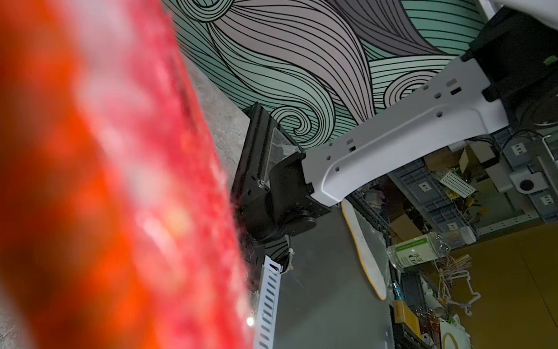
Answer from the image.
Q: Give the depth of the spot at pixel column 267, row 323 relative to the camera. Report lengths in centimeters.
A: 43.6 cm
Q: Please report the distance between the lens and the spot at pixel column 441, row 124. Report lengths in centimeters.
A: 33.9 cm
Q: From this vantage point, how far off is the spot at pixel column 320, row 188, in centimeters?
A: 39.8 cm
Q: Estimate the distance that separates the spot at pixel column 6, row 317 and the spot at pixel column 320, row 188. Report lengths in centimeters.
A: 34.7 cm
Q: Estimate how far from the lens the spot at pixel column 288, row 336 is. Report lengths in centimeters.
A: 45.9 cm
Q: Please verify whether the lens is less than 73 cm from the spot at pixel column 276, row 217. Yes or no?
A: yes
